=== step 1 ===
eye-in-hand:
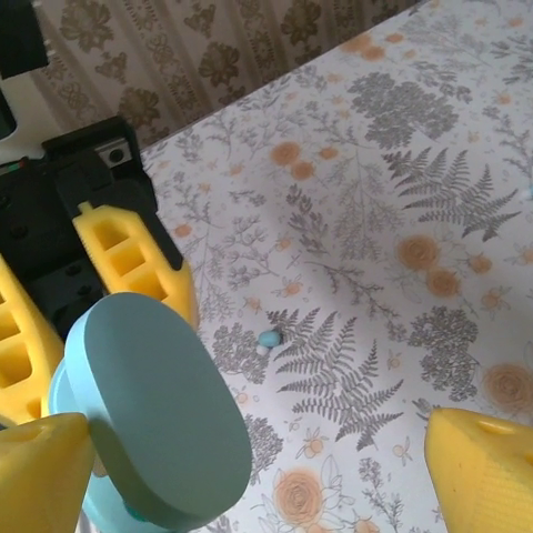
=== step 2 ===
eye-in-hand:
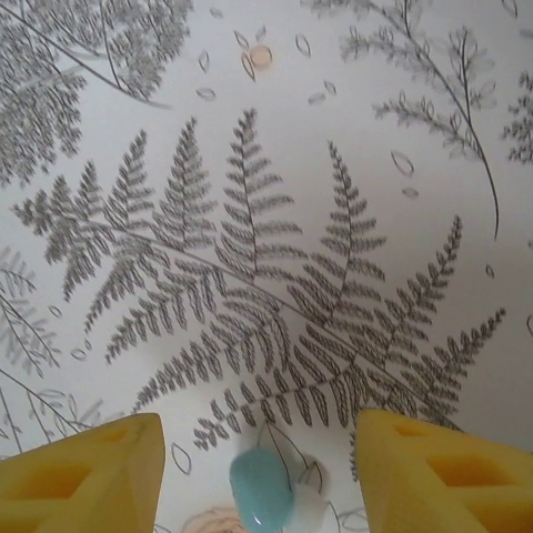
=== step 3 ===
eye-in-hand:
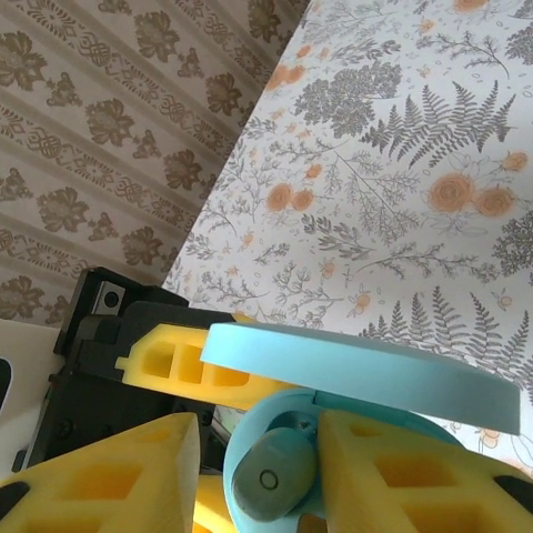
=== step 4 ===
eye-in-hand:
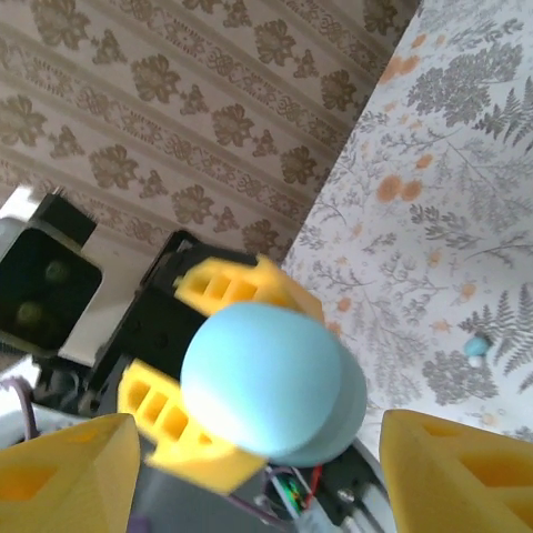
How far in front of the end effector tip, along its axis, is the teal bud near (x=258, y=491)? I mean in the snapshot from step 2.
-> 1.0 centimeters.
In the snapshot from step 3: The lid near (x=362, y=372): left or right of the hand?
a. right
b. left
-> a. right
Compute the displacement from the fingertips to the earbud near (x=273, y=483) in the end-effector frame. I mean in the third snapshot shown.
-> Right by 0.3 centimeters, down by 0.3 centimeters and back by 1.0 centimeters.
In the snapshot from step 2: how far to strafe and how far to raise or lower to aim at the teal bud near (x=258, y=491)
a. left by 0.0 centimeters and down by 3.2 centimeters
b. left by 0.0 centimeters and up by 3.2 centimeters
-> a. left by 0.0 centimeters and down by 3.2 centimeters
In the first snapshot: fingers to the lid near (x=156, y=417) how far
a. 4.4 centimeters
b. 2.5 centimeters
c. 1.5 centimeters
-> b. 2.5 centimeters
